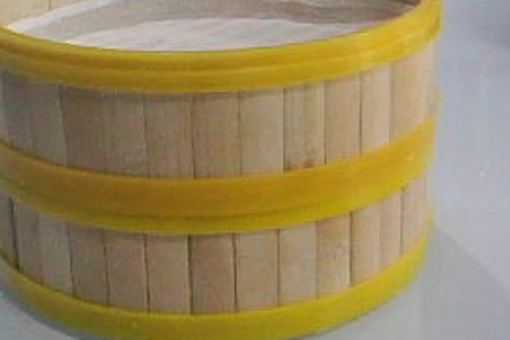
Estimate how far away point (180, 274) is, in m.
0.39
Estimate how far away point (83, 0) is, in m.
0.53
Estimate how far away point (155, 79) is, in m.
0.36
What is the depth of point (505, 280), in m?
0.46
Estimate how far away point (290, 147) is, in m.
0.38
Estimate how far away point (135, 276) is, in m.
0.39
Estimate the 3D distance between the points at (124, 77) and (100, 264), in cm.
8.2
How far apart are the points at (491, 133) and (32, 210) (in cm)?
33.1
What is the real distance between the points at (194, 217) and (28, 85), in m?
0.08
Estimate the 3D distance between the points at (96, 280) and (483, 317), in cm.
17.1
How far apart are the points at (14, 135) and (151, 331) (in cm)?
9.9
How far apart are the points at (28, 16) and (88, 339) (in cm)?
18.1
